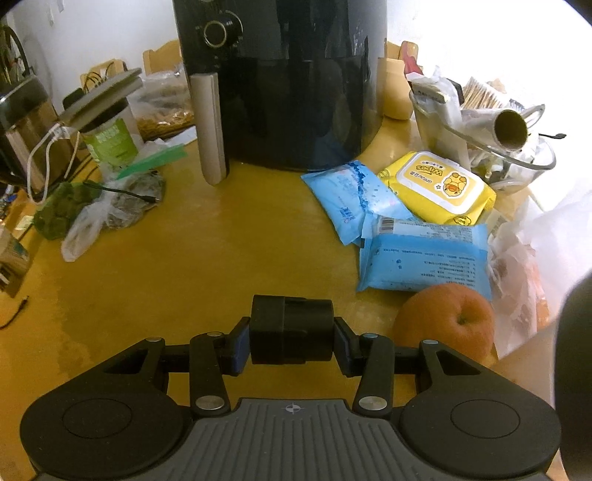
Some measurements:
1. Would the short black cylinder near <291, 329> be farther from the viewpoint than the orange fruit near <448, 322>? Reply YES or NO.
NO
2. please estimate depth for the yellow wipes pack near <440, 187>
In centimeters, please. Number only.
26.1
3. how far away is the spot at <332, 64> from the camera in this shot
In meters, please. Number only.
0.234
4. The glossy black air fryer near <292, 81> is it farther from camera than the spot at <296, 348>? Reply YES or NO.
YES
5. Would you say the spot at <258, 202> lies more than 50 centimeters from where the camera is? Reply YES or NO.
NO
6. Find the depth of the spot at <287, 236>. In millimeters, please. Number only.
287
